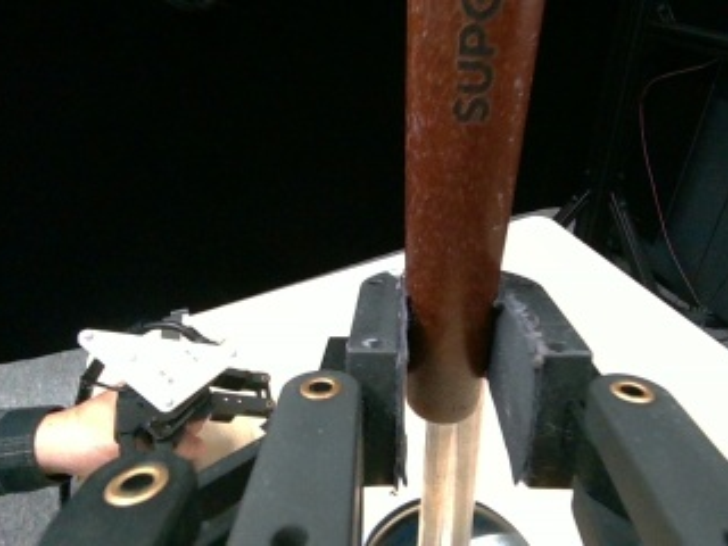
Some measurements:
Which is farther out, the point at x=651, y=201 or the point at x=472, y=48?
the point at x=651, y=201

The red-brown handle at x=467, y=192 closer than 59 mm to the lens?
no

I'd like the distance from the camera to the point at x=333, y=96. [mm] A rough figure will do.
~1015 mm

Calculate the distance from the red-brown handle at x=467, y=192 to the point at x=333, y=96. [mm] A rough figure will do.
~1006 mm

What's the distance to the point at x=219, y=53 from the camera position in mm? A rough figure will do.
~914 mm

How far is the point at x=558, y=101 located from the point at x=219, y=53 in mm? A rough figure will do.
~871 mm

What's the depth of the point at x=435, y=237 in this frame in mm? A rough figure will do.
~80 mm

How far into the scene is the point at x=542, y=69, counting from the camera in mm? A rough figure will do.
~1230 mm

